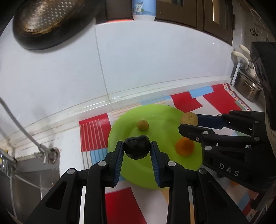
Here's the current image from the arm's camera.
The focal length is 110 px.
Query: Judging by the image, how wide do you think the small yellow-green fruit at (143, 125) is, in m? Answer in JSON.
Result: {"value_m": 0.029}
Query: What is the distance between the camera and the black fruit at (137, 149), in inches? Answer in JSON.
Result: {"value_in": 4.1}
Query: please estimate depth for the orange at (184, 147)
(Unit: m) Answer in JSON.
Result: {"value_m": 0.182}
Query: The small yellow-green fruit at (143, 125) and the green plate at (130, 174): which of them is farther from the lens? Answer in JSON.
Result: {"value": "small yellow-green fruit"}
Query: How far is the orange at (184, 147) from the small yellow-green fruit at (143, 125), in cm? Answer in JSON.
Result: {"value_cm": 10.6}
